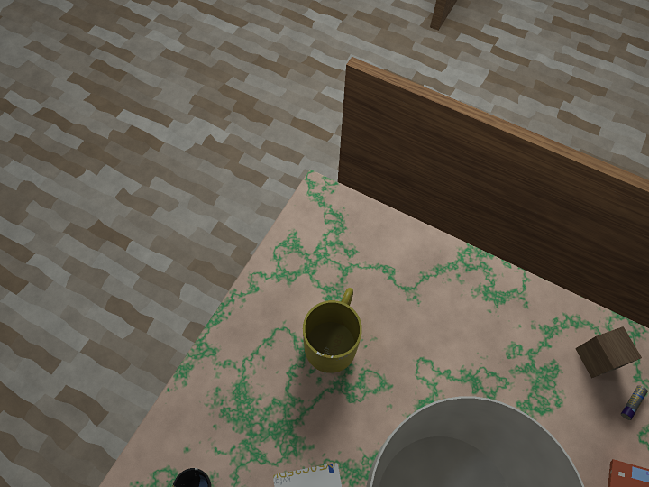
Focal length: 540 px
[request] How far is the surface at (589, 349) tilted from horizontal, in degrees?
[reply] Roughly 90°.
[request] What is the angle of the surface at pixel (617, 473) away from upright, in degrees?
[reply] Roughly 71°.
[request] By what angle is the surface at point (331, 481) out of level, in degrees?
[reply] Roughly 0°.
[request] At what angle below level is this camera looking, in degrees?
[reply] Roughly 64°.
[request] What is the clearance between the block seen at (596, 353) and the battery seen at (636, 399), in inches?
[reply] Roughly 1.2 inches.
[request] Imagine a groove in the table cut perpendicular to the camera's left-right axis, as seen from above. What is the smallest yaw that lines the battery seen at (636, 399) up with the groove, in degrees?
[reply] Roughly 39°.
